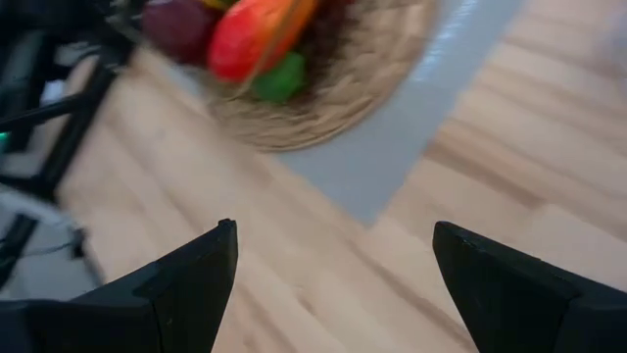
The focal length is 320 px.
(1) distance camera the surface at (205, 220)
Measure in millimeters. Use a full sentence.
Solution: Relative to the camera, the surface at (205, 220) sits at a depth of 459 millimeters.
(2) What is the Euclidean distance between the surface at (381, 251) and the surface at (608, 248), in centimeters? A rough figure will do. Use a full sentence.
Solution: The distance from the surface at (381, 251) to the surface at (608, 248) is 18 centimeters.
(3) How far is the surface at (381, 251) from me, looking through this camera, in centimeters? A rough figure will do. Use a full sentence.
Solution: Looking through the camera, the surface at (381, 251) is about 33 centimeters away.
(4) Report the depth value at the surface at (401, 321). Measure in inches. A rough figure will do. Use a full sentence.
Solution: From where the picture was taken, the surface at (401, 321) is about 12 inches away.
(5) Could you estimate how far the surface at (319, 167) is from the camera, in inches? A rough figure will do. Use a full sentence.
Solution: The distance between the lens and the surface at (319, 167) is 15 inches.
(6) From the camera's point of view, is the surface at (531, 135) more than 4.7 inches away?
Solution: yes
